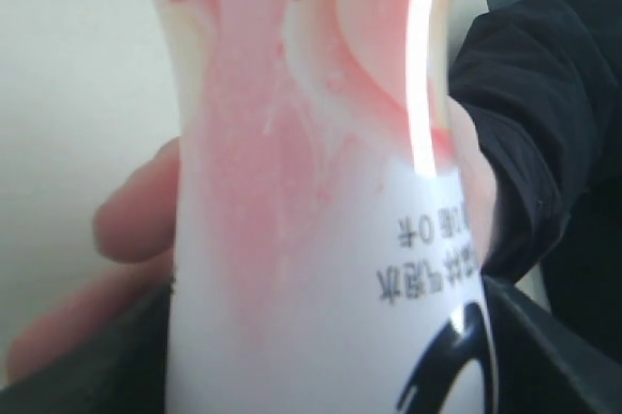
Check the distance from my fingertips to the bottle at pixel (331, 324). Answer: 5 cm
